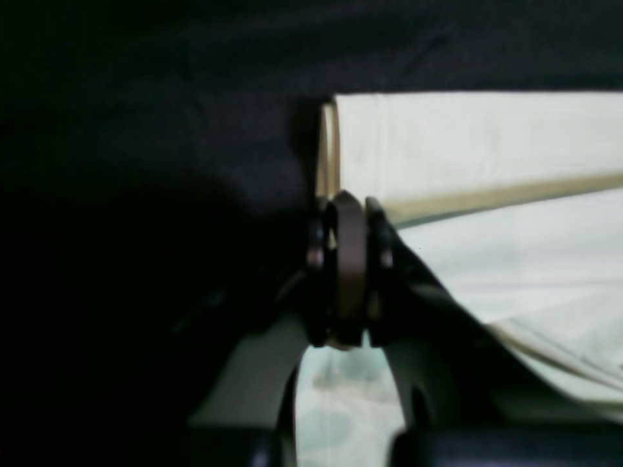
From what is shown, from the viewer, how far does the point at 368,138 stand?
0.477ft

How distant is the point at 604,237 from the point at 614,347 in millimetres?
59

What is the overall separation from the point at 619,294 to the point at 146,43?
24.3 cm

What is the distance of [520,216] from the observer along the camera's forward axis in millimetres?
149

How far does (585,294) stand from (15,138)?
273mm

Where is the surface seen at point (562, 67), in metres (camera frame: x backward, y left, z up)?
(-0.141, -0.107, 0.071)

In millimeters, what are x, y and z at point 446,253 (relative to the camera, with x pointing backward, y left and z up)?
(-151, -60, -9)

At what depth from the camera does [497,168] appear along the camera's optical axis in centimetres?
14.4

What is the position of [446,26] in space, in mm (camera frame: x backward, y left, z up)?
(-142, -56, 86)

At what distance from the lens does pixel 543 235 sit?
150 mm

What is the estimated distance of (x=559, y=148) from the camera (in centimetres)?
14.6

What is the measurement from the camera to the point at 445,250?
0.151 m

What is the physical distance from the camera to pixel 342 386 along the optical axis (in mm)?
182

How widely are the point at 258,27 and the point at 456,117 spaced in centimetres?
9.1

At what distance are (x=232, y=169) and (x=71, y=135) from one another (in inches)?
2.89

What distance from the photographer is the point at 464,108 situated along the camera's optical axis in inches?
5.80

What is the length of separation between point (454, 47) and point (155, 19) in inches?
4.95

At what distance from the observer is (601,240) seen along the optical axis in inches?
5.87
